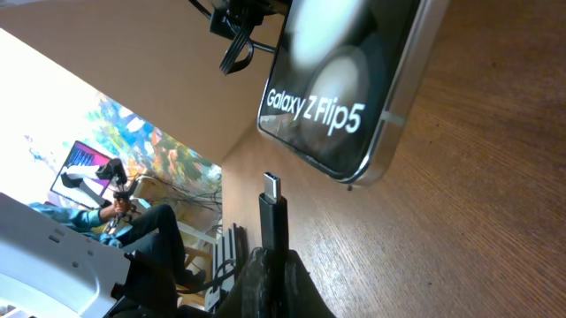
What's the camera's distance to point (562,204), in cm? 18.0
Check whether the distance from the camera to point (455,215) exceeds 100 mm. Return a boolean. true
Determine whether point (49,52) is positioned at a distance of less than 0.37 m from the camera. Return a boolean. false
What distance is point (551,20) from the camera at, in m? 0.255
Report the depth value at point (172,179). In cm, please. 214.1
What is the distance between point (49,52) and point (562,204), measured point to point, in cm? 86.7
